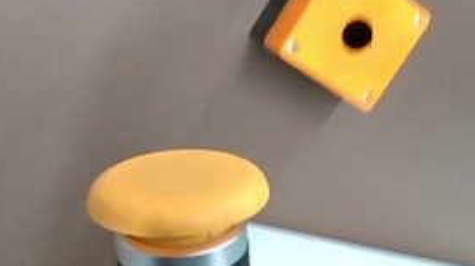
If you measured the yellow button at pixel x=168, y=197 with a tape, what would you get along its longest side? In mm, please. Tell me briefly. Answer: Roughly 39 mm.
